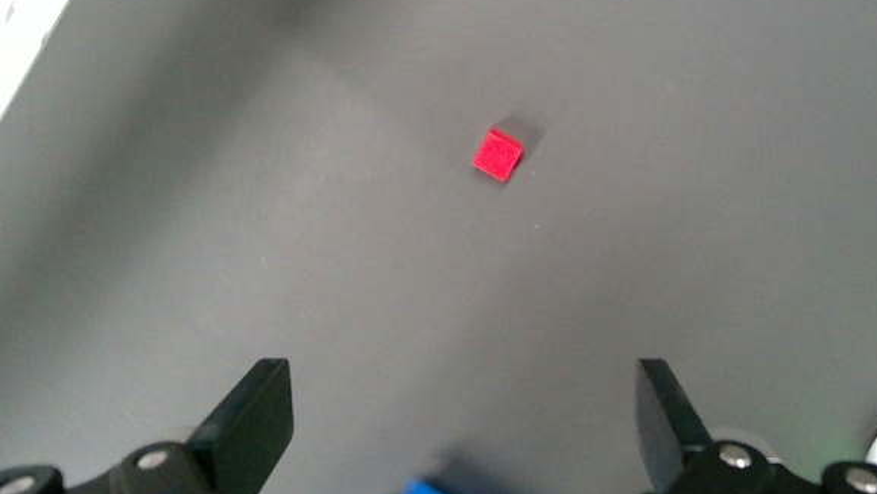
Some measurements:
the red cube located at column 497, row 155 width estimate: 0.040 m
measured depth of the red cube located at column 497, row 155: 0.573 m
